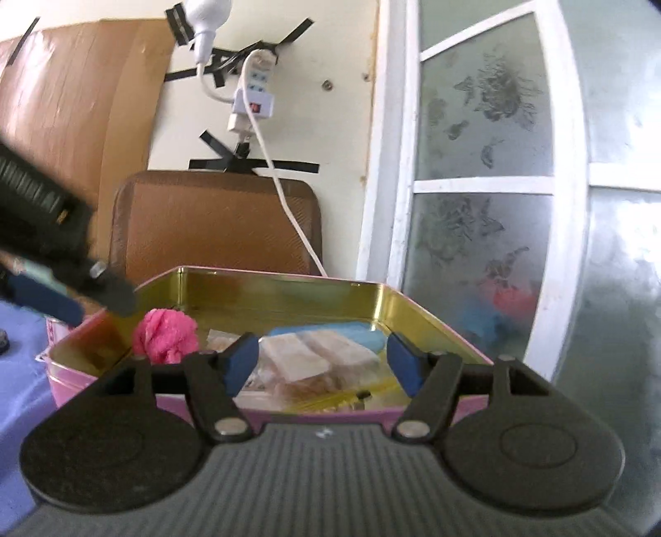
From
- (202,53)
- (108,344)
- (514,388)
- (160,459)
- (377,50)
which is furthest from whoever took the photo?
(377,50)

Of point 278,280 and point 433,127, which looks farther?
point 433,127

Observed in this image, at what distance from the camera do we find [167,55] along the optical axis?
401 millimetres

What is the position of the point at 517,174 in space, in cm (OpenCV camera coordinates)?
(24.3, -11.4, 31.5)

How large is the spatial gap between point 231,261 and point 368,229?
0.257 meters

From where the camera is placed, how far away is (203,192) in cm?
45.5

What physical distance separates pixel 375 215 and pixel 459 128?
22.3 centimetres

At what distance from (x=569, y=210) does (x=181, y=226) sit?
0.504 meters

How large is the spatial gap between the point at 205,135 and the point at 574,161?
522 millimetres

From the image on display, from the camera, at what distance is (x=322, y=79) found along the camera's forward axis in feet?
1.704

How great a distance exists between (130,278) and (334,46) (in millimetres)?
581

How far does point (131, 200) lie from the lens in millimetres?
417

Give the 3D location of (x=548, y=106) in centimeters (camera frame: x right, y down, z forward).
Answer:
(26.7, -18.9, 25.4)

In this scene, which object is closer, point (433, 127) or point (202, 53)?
point (202, 53)

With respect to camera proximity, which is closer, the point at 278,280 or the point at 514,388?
the point at 514,388

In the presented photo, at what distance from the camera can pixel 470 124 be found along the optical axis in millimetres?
389

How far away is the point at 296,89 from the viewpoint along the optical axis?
1.662 feet

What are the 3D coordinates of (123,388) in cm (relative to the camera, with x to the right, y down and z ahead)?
(-5.7, 3.5, 6.9)

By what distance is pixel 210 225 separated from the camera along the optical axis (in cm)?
46.2

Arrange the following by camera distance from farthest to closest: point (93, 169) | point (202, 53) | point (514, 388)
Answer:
point (93, 169), point (202, 53), point (514, 388)

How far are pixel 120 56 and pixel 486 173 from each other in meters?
0.636

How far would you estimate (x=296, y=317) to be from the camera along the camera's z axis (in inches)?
16.72

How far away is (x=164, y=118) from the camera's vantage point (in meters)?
0.431
